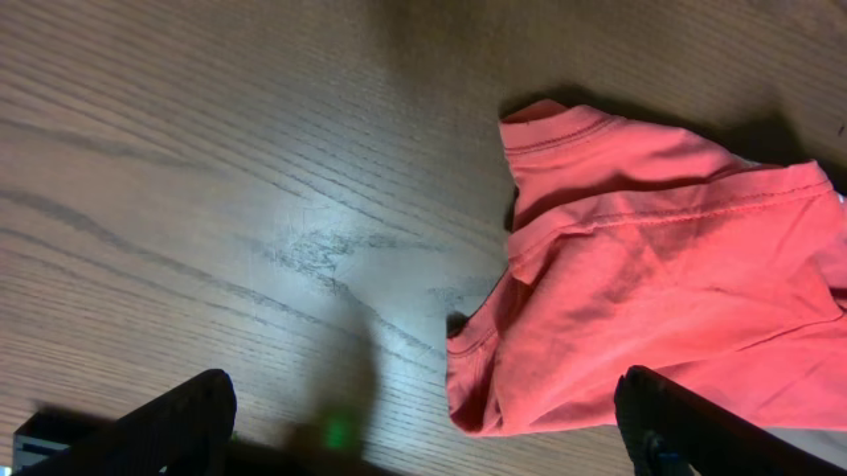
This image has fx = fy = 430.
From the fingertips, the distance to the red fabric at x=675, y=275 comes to 8.1 in.
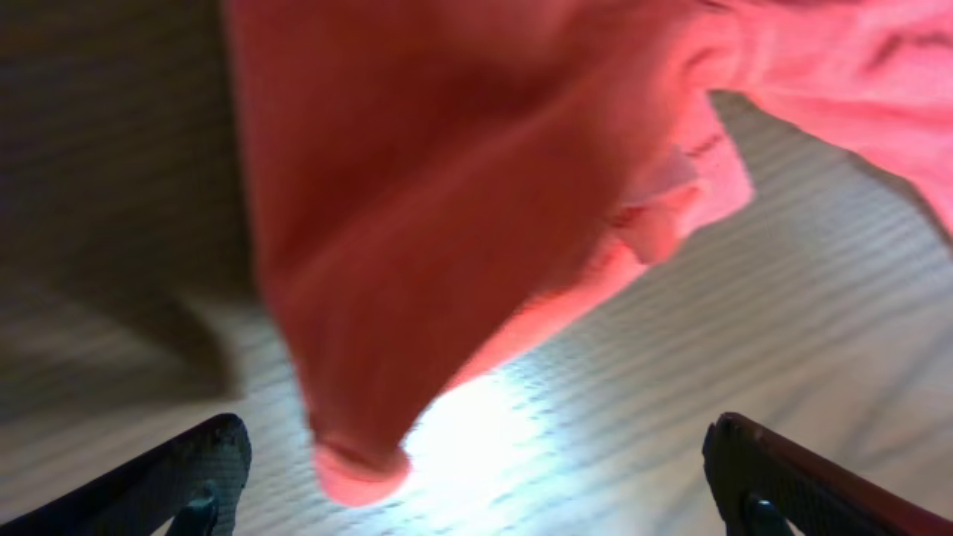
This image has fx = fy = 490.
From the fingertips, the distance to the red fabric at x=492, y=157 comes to 2.1 in.
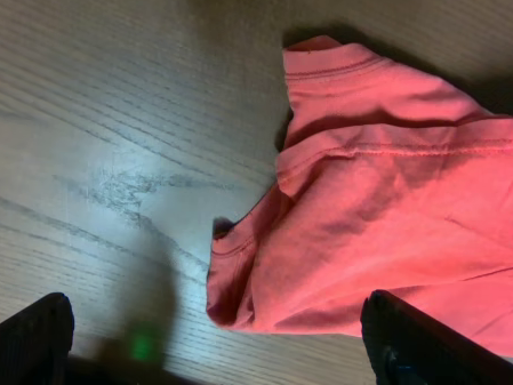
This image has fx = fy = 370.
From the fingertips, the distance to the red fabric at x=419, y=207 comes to 8.1 in.
